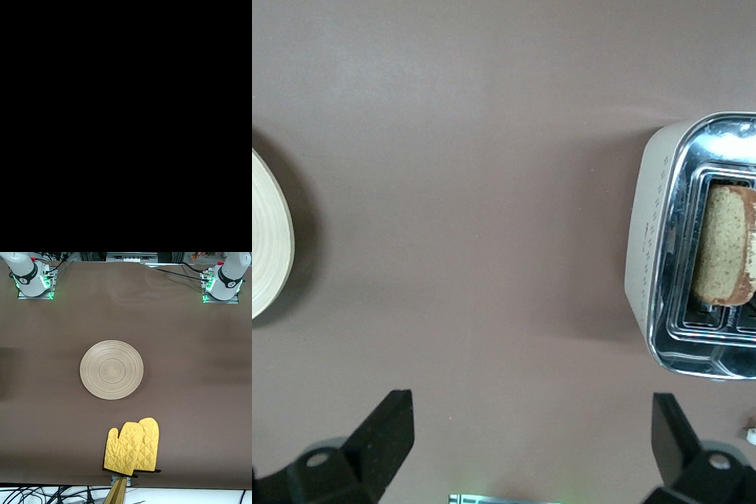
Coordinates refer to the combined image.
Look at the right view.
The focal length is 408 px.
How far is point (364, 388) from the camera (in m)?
0.599
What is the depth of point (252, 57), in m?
0.491
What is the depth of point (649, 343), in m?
0.393
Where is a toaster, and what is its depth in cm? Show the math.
Pixel: (668, 236)
Opposite edges: (703, 377), (752, 113)
Size in pixels = sqrt((752 - 703)^2 + (377 - 113)^2) = 269 px
Actual size: about 24.5 cm
Distance from the camera = focal length * actual size / size in pixels = 408 * 24.5 / 269 = 37.2 cm
